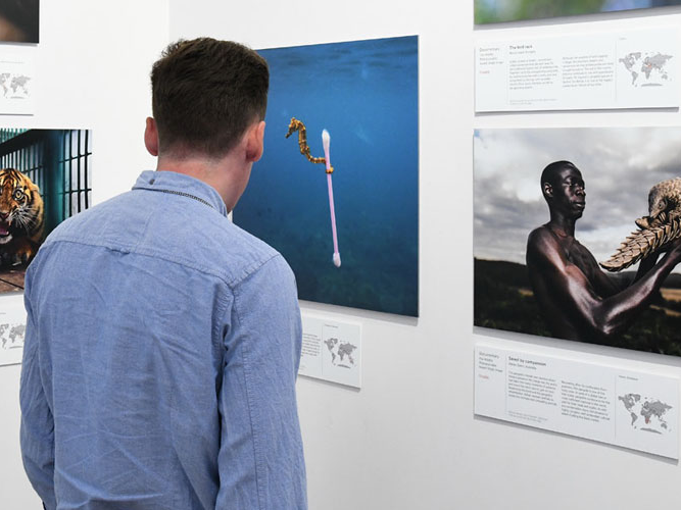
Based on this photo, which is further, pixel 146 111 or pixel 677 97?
pixel 146 111

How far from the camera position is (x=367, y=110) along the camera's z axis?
2.39 meters

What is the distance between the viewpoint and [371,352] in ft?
8.07

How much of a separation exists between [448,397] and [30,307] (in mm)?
1299

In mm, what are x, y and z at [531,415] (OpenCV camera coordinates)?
(491, 413, 2086)

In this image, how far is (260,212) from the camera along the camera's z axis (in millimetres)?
2728

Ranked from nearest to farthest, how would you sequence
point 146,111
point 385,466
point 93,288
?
point 93,288 → point 385,466 → point 146,111

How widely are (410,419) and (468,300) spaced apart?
16.5 inches

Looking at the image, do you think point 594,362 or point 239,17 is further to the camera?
point 239,17

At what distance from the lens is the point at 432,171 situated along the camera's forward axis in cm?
225

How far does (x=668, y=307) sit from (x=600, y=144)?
0.40m

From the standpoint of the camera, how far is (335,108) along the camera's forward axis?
2477 mm

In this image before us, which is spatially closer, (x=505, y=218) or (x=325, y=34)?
(x=505, y=218)

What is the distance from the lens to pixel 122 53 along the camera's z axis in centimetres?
290

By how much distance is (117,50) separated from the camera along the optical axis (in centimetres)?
289

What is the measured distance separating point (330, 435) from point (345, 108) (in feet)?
3.35

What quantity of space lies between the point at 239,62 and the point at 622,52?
41.3 inches

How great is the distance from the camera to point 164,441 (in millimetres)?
1129

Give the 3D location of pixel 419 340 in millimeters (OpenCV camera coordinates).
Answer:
(225, 244, 2328)

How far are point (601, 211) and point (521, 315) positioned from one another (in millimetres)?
348

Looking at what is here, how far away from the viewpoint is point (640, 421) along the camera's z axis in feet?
6.21

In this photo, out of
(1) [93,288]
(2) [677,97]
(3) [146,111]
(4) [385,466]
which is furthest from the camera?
(3) [146,111]

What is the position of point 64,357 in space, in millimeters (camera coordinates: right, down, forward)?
(-394, 147, 1168)
